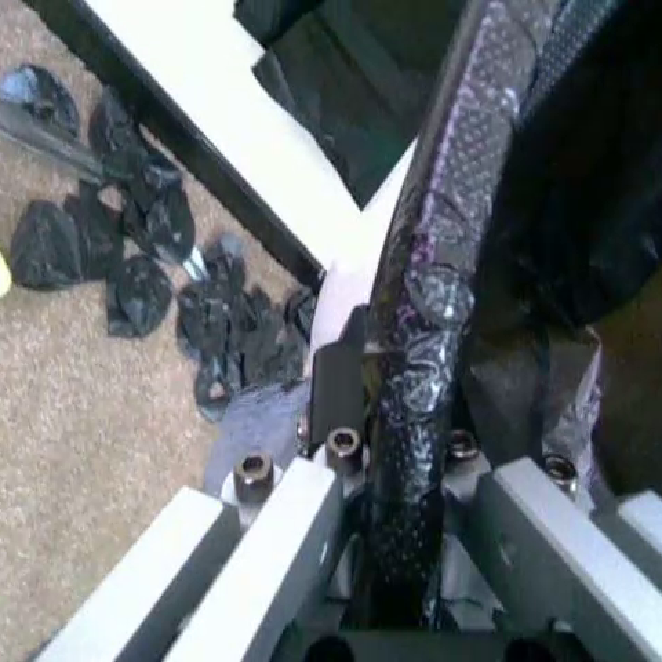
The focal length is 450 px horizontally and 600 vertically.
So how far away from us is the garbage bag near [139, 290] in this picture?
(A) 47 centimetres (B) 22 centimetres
(A) 47 centimetres

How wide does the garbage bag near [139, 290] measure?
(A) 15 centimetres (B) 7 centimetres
(B) 7 centimetres

